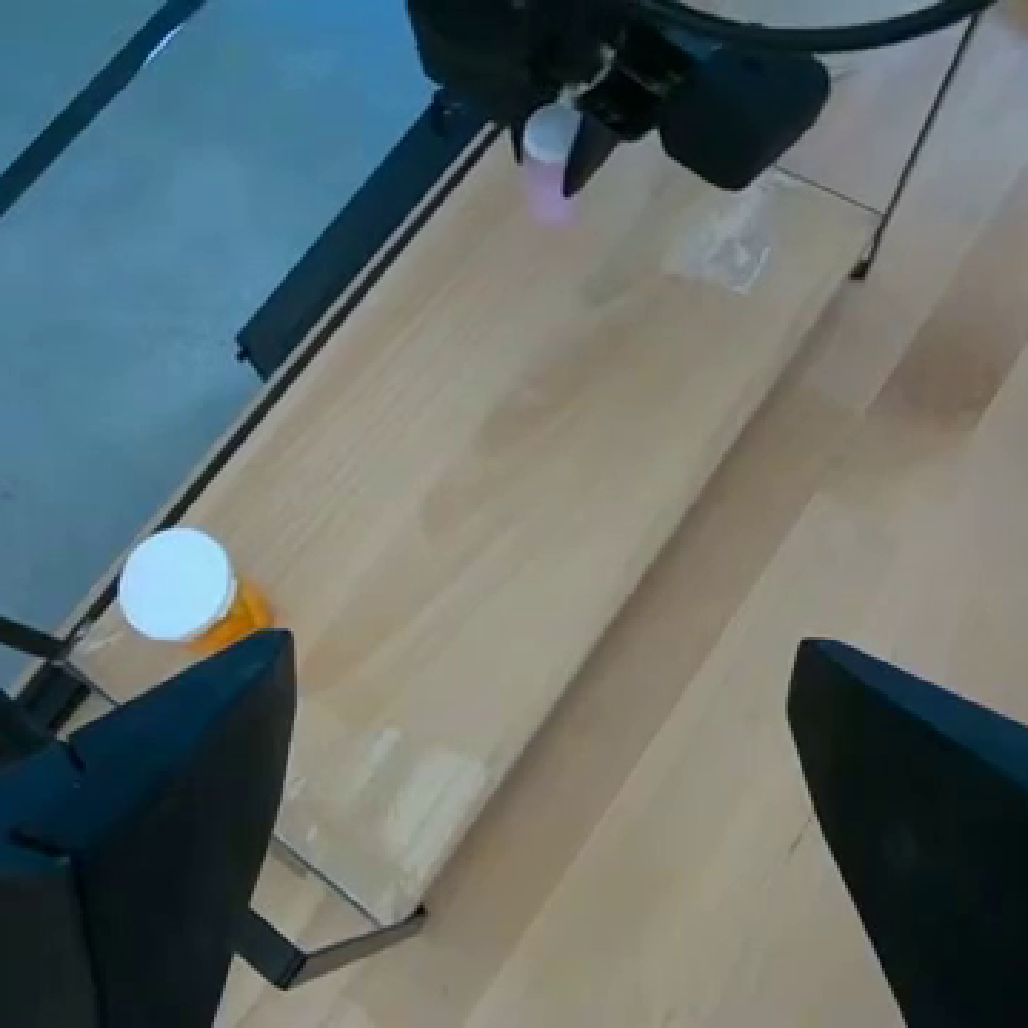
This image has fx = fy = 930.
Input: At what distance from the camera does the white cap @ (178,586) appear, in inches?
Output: 14.4 in
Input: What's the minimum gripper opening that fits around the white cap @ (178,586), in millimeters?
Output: 45 mm
